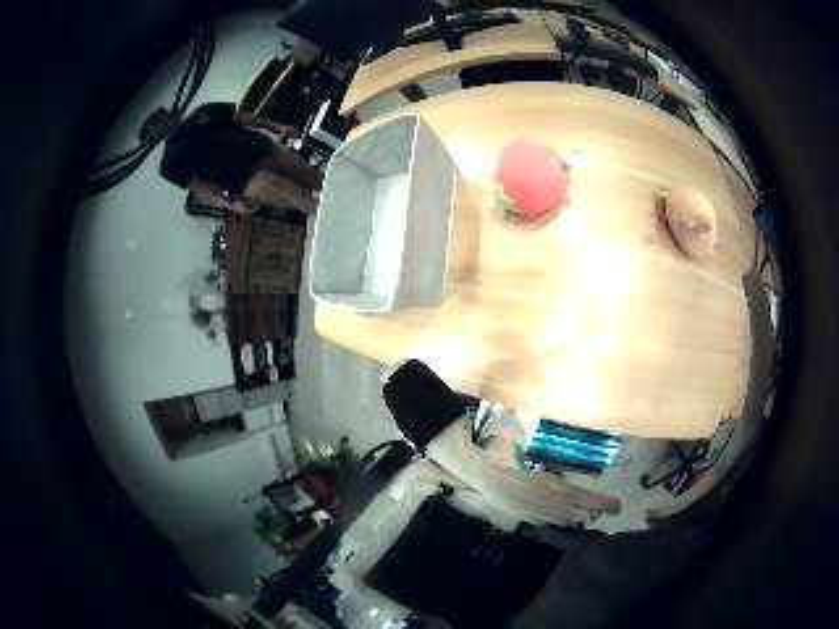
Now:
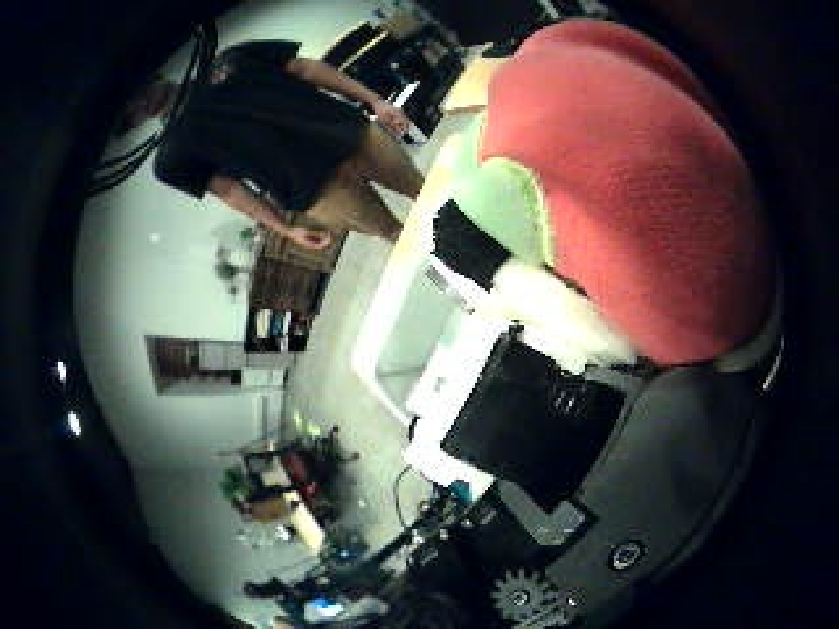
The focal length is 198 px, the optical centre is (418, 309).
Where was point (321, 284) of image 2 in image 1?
[291, 306]
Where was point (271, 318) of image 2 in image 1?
[254, 352]
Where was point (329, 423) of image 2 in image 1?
[337, 437]
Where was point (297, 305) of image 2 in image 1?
[275, 333]
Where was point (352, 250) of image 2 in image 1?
[311, 265]
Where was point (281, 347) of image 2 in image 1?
[271, 378]
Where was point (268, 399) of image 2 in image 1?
[276, 436]
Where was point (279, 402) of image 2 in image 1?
[287, 437]
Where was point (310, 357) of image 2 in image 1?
[301, 381]
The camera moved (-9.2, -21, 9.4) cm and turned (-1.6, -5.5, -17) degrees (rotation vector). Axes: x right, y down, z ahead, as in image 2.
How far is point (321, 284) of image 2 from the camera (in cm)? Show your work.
Same point in image 1: (291, 306)
Lens distortion: too large to triangulate
Depth by eye ~ 220.1 cm
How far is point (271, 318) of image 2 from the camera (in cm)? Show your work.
Same point in image 1: (254, 352)
Lens distortion: too large to triangulate
Depth by eye ~ 196.5 cm
